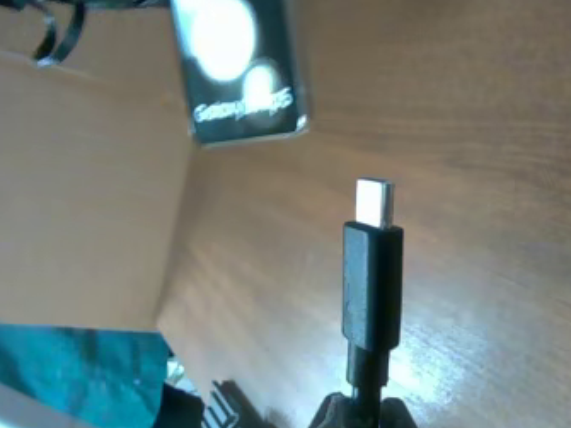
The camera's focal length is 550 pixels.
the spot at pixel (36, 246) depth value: 93 cm
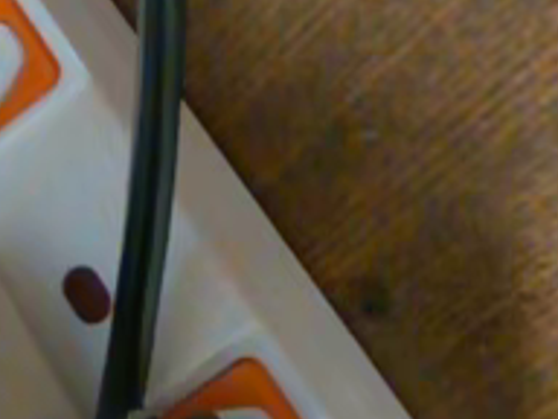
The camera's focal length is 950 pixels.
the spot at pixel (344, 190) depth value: 12 cm
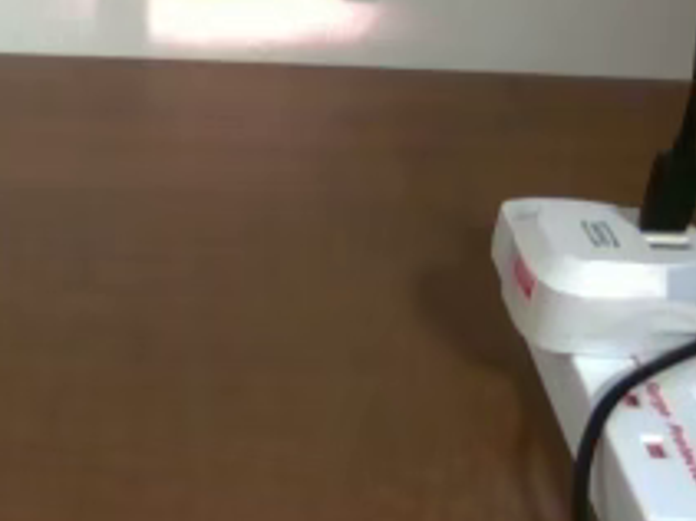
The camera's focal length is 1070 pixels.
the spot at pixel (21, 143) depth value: 51 cm
